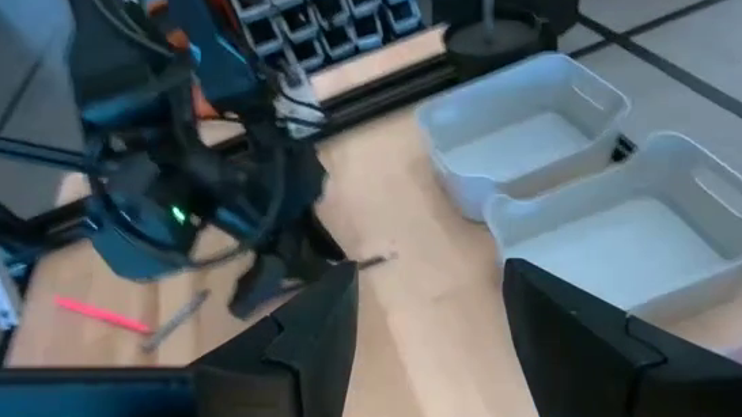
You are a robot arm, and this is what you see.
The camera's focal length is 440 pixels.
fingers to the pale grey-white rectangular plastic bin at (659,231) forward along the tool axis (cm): 28.2
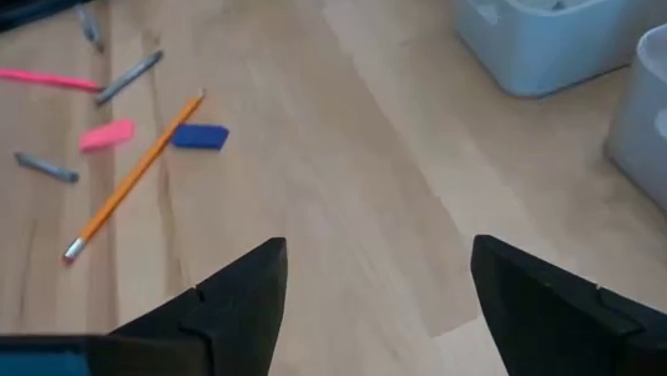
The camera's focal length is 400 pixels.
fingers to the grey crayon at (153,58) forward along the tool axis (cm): 35.6
